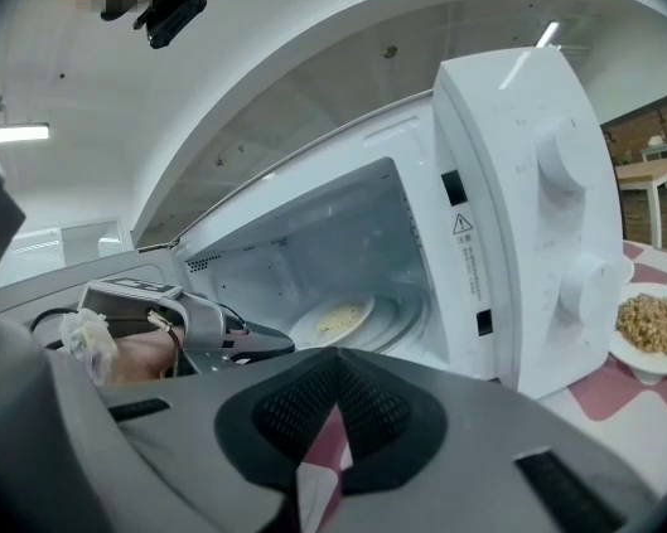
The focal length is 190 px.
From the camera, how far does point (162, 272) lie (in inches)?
7.71

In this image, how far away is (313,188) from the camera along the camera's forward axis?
13.1 centimetres

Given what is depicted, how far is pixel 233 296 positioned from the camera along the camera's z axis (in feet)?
0.976

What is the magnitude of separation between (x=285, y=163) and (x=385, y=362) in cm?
14.7

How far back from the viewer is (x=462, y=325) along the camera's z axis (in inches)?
4.78

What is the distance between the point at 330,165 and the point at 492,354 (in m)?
0.191

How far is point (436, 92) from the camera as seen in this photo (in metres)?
0.077

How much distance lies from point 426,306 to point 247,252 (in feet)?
1.024

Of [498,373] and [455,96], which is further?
[498,373]

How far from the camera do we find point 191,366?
3.67 inches

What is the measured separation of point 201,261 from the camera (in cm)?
24.4

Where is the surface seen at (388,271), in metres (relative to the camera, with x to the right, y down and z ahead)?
(0.114, 0.011, 0.384)

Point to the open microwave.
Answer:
[516,168]

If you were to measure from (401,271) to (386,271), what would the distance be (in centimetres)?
3.1

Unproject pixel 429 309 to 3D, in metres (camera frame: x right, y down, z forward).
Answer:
(0.122, 0.057, 0.228)

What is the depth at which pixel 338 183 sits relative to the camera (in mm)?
130

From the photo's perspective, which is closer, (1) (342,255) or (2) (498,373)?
(2) (498,373)
